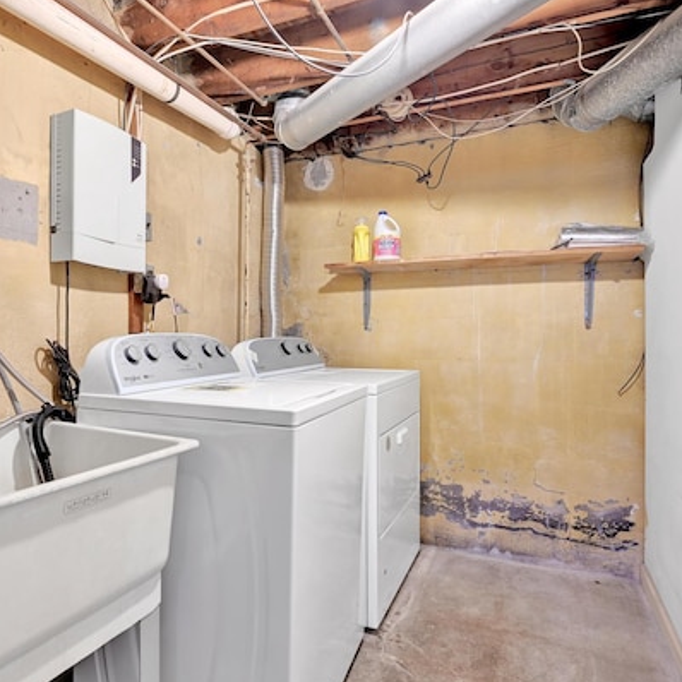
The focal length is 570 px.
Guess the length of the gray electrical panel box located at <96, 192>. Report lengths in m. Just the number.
0.489
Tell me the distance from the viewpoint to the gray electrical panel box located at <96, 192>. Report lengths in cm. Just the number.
178.3
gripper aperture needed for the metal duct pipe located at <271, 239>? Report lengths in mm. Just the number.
82
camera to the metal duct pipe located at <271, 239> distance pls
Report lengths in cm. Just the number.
275.9
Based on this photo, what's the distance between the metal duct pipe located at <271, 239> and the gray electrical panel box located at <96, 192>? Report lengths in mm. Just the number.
1075
